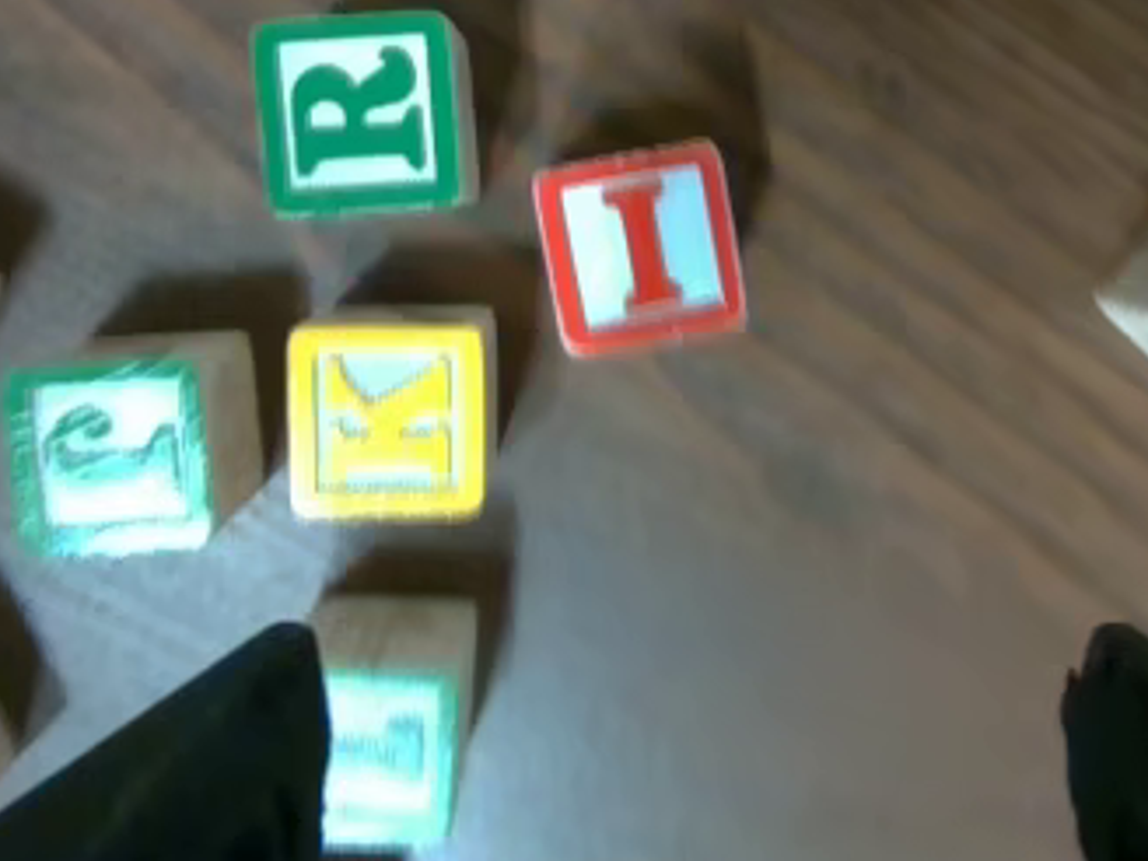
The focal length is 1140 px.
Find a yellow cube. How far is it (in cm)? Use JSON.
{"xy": [390, 376], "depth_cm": 17.5}
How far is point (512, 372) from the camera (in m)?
0.21
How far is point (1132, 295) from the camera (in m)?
0.21
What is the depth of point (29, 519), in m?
0.17
